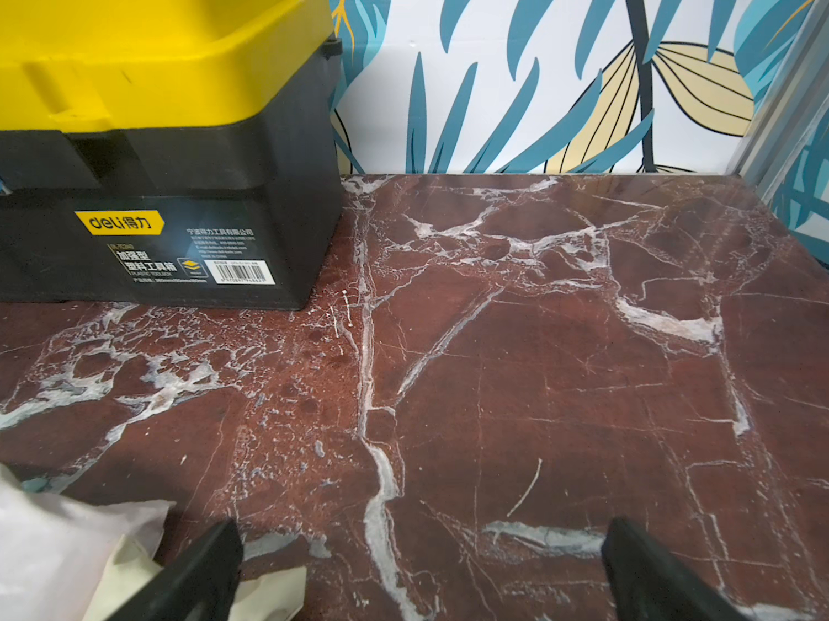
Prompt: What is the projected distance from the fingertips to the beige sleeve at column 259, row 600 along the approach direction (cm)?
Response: 1.4 cm.

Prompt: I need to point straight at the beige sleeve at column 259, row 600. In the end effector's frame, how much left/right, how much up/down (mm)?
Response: 58 mm left, 52 mm down.

